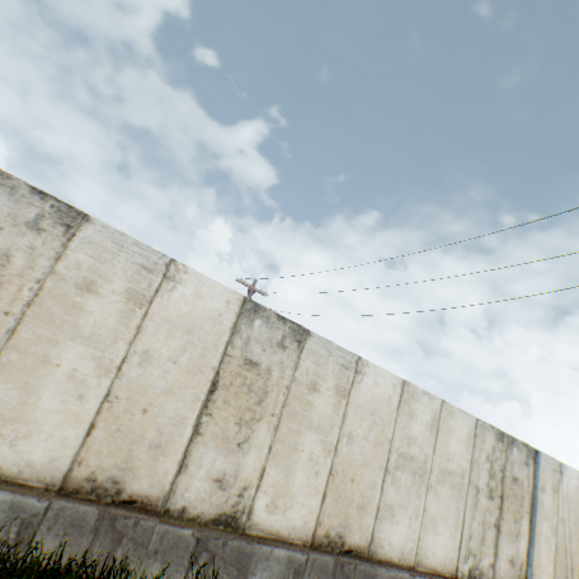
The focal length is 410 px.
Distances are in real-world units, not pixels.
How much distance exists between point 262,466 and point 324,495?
1.28m

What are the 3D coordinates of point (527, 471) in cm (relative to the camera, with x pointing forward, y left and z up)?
(986, -557, -419)

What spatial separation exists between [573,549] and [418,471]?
20.2ft

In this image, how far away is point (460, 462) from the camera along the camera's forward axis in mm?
8549

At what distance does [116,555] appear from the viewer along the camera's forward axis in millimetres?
4962

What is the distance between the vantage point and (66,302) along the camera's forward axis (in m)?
4.87

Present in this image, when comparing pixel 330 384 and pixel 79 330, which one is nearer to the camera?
pixel 79 330

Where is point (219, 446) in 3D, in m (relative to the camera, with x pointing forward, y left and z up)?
(5.77, 0.95, -2.10)

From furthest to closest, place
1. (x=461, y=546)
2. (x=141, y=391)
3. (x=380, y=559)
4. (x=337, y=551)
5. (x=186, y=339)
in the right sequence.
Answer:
(x=461, y=546), (x=380, y=559), (x=337, y=551), (x=186, y=339), (x=141, y=391)

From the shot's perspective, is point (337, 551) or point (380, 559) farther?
point (380, 559)

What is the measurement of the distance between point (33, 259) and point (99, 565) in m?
3.51

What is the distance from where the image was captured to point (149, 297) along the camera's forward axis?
5393mm

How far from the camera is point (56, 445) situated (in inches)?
186

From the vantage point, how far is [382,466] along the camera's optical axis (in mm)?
7384

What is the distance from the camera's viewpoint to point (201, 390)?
18.7 feet

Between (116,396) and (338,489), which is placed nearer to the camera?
(116,396)

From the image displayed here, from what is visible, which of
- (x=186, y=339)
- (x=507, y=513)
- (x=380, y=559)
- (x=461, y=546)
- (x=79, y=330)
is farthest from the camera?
(x=507, y=513)

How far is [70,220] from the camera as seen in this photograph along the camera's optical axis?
4.94m

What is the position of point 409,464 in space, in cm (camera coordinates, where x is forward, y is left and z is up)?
(775, -221, -315)

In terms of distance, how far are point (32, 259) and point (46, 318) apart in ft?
2.27

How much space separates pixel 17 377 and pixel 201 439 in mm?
2329

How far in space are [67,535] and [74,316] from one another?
235 centimetres

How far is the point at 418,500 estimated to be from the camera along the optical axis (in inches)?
306
